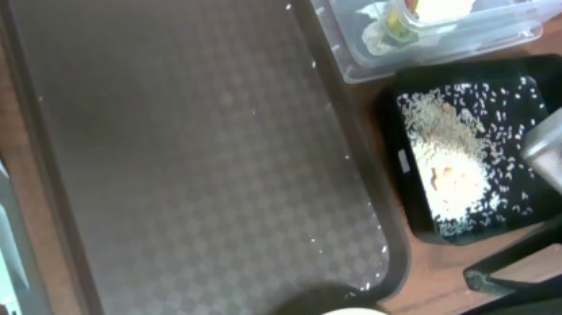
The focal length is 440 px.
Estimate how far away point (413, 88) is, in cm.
49.2
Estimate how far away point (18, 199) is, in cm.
34.6
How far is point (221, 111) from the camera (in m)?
0.417
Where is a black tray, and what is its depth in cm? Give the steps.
Location: (222, 208)
Edge pixels: (44, 184), (341, 94)
Size in pixels = sqrt((341 - 44)^2 + (184 - 94)^2) = 310 px
Real size ≈ 29.9 cm
Distance from the camera = focal length * real size / size in pixels = 440 * 29.9 / 310 = 42.4 cm
